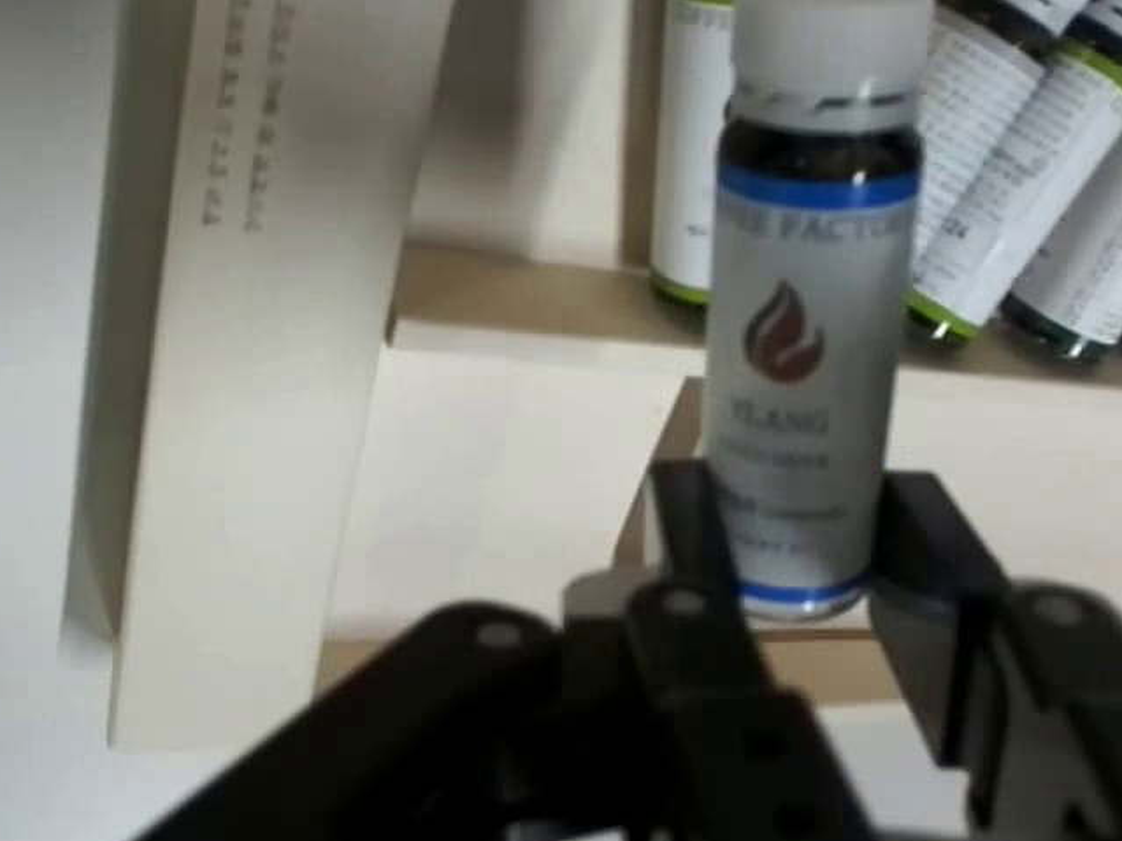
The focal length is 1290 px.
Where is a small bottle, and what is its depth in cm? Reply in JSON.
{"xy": [1112, 50], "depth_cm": 23.6}
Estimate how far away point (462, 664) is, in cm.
11.5
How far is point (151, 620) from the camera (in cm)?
22.9
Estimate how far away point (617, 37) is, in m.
0.223
